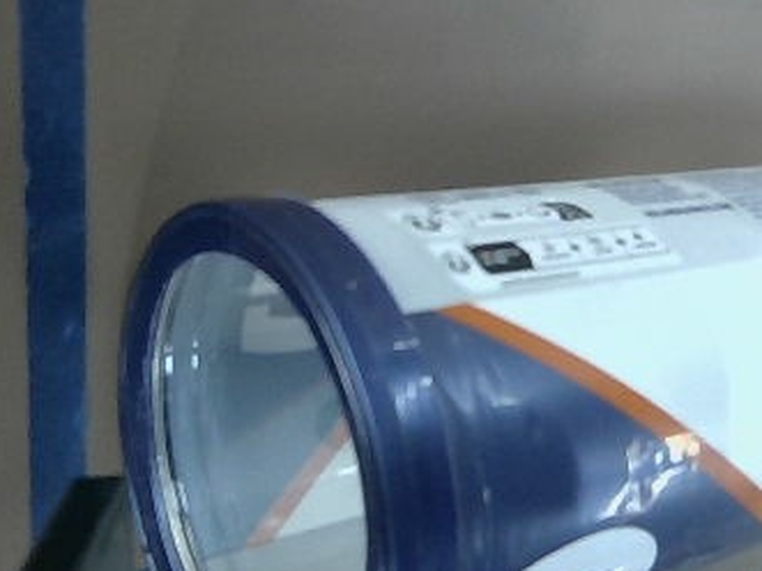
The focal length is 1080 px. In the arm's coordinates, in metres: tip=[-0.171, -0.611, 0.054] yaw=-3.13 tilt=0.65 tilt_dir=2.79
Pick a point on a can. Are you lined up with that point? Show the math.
Can: pixel (431, 424)
Spot straight below the gripper: (453, 492)
Offset right in the picture ≈ -0.014 m
Offset up in the picture ≈ 0.026 m
Picture right, in the arm's axes = (cos(yaw), sin(yaw)) = (cos(-3.13), sin(-3.13)) = (-1.000, -0.012)
Picture up, in the arm's axes = (-sin(yaw), cos(yaw)) = (0.012, -1.000)
Move = offset right × picture right + offset up × picture up = -0.014 × (-1.000, -0.012) + 0.026 × (0.012, -1.000) = (0.014, -0.026) m
Goal = tip + move = (-0.171, -0.611) + (0.014, -0.026) = (-0.157, -0.637) m
Length of the move = √(0.014² + (-0.026)²) = 0.030 m
Lined up (within 0.02 m)? 0.030 ≥ 0.02, so no
